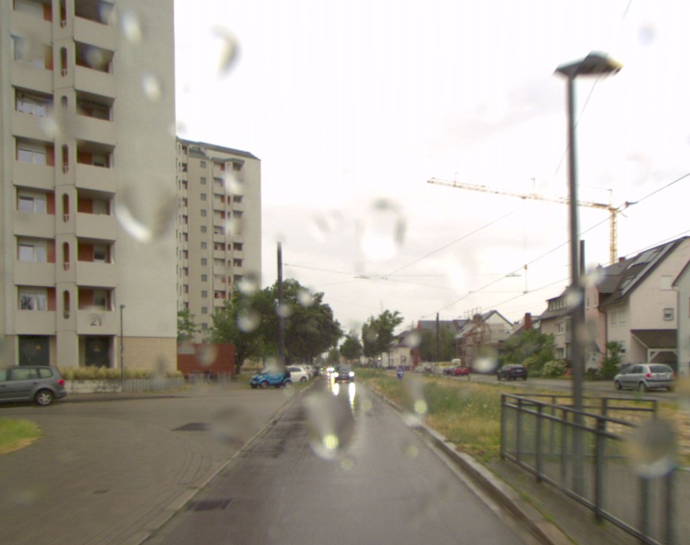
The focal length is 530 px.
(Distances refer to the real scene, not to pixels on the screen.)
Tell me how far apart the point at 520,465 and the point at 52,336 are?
29.7 metres

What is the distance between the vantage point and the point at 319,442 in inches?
427

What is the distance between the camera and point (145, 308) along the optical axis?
106 feet

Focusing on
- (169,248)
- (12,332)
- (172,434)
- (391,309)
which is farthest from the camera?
(391,309)

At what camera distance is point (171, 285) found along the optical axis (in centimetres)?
3339

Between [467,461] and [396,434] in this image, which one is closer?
[467,461]

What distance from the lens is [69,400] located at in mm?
22428

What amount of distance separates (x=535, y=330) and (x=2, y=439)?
197 feet

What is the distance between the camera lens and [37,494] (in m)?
6.48

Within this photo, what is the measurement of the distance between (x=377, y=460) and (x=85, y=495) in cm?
441

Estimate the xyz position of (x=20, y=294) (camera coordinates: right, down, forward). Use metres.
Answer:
(-17.67, 1.33, 29.19)

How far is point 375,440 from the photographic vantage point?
34.7 feet

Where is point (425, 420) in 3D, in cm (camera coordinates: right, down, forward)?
(196, 365, 1261)

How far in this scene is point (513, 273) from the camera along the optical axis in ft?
142

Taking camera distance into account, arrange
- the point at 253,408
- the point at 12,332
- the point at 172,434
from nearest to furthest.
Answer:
the point at 172,434, the point at 253,408, the point at 12,332

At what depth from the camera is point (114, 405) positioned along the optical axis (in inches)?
812

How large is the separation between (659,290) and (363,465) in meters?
46.1

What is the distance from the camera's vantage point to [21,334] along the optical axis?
28.1 meters

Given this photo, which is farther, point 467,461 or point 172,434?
point 172,434

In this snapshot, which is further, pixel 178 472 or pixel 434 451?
pixel 434 451

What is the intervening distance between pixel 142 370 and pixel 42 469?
2240 centimetres

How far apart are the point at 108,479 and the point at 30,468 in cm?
166

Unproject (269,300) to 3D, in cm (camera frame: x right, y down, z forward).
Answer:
(-705, 279, 4925)
